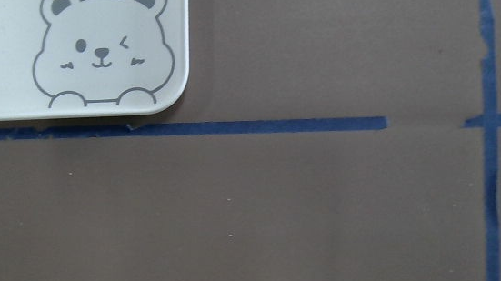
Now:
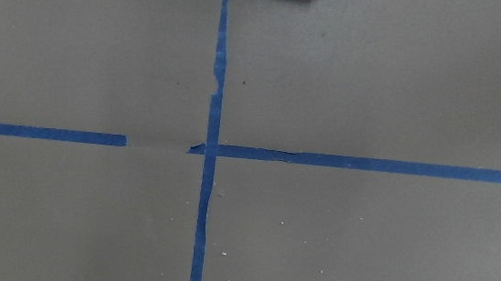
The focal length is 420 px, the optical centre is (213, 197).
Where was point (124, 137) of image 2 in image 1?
[383, 119]
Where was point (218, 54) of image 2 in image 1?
[482, 13]
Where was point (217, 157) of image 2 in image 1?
[499, 128]
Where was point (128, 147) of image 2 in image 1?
[390, 130]
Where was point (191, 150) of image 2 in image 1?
[466, 124]
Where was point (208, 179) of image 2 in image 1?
[492, 155]
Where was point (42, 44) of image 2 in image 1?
[273, 28]
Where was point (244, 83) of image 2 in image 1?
out of view
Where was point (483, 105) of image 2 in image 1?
out of view
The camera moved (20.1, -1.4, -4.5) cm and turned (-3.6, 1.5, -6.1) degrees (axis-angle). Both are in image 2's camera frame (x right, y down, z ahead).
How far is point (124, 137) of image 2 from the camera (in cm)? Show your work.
Match in image 1: (383, 119)
Lens distortion: small
With the camera's turn undone = (383, 119) rotated by (3.6, -1.5, 6.1) degrees = (381, 110)
Disparity in x = 381 - 124 = 257 px
Pixels from centre = 381 - 213 = 168 px
Depth = (focal length * move right - pixels from centre * move ahead) / disparity = (420 * 20.1 - 168 * (-4.5)) / 257 = (8442 - (-756)) / 257 = 9198 / 257 = 35.8 cm
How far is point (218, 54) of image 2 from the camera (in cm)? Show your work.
Match in image 1: (482, 13)
Lens distortion: small
With the camera's turn undone = (482, 13) rotated by (3.6, -1.5, 6.1) degrees = (493, 14)
Disparity in x = 493 - 218 = 275 px
Pixels from centre = 493 - 213 = 280 px
Depth = (focal length * move right - pixels from centre * move ahead) / disparity = (420 * 20.1 - 280 * (-4.5)) / 275 = (8442 - (-1260)) / 275 = 9702 / 275 = 35.3 cm
